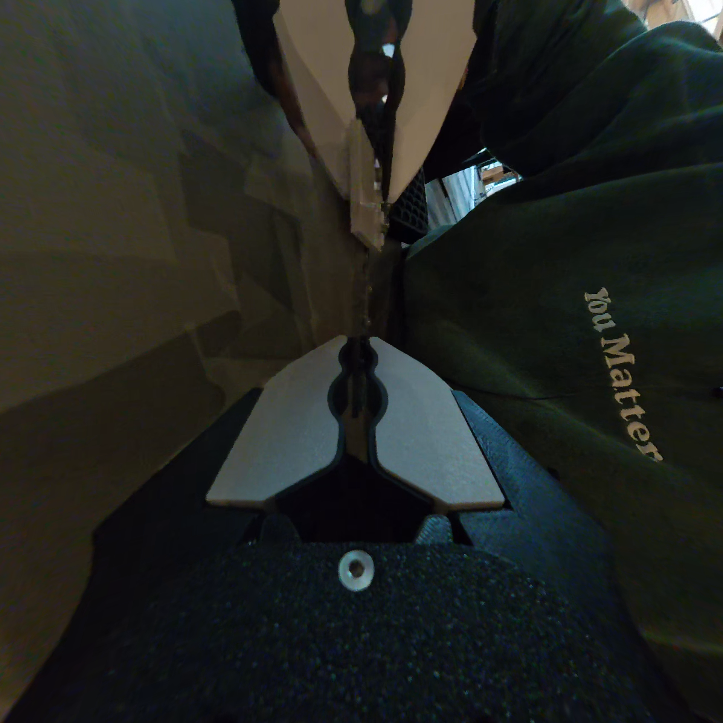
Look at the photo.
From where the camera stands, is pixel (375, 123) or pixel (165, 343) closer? pixel (165, 343)
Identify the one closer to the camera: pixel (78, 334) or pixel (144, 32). pixel (78, 334)
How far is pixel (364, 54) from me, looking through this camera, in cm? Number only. 14.3
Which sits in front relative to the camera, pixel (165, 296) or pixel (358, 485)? pixel (165, 296)
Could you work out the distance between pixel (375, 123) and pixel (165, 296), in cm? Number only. 25.9
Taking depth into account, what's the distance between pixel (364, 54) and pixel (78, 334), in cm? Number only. 17.2
